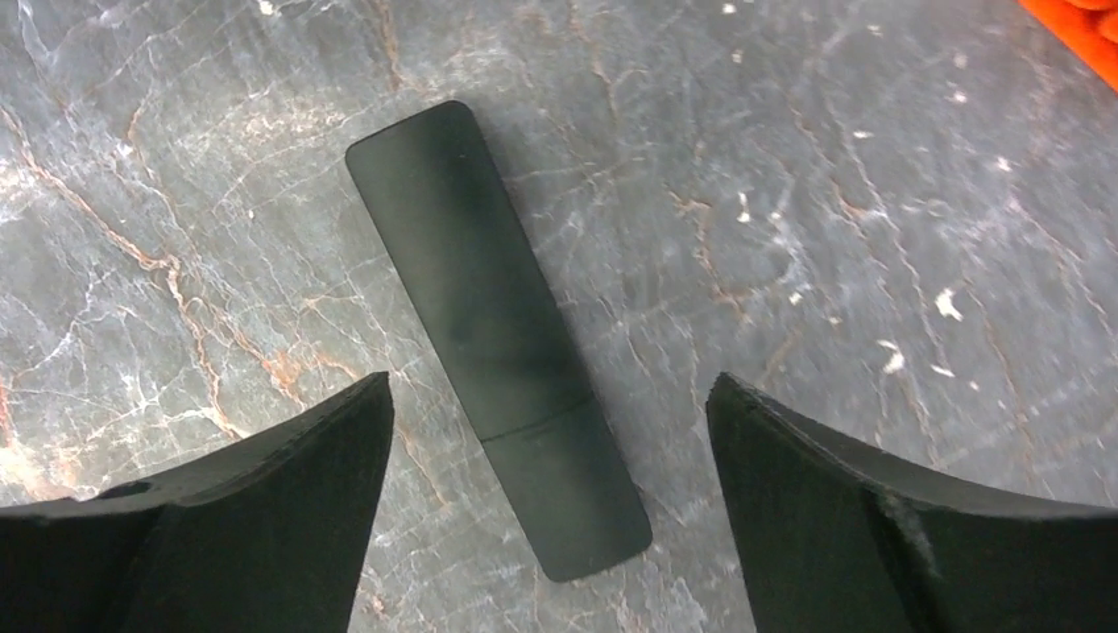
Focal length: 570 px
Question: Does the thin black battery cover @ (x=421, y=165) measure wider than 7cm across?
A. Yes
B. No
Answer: B. No

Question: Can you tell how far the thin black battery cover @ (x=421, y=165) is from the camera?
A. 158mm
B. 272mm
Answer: A. 158mm

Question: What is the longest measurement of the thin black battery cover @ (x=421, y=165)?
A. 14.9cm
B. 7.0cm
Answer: A. 14.9cm

